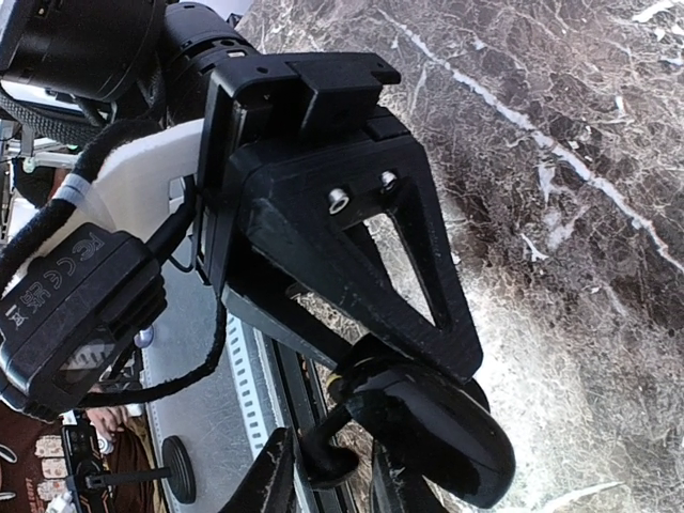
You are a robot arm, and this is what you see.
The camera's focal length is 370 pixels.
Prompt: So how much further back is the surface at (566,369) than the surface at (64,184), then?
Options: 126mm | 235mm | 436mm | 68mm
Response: 68mm

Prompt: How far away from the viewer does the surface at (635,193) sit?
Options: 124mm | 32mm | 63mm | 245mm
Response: 124mm

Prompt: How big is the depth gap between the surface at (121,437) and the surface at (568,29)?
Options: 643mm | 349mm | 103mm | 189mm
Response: 643mm

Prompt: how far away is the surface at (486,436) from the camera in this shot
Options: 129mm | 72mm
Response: 72mm

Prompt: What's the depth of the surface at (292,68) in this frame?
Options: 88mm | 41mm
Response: 88mm

